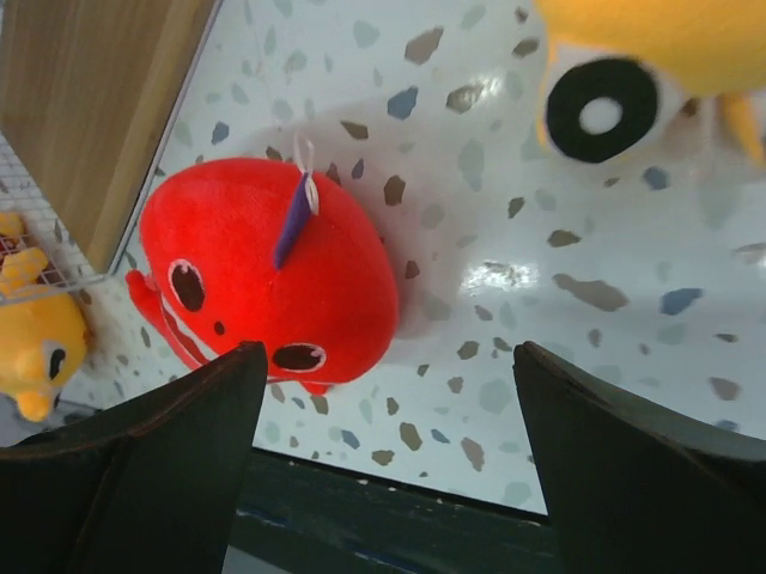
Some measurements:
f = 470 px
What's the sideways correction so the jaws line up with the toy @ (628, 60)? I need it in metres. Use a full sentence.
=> The TCP must translate sideways to align with the toy @ (628, 60), by 0.060 m to the right.
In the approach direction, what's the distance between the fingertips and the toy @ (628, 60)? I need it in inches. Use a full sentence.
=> Along the gripper's pointing direction, the toy @ (628, 60) lies ahead of the fingertips by 1.5 in.
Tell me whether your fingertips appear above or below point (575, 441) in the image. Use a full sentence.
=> In the image, the fingertips are above point (575, 441).
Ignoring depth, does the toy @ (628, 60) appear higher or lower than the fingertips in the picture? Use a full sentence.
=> The toy @ (628, 60) is higher in the picture.
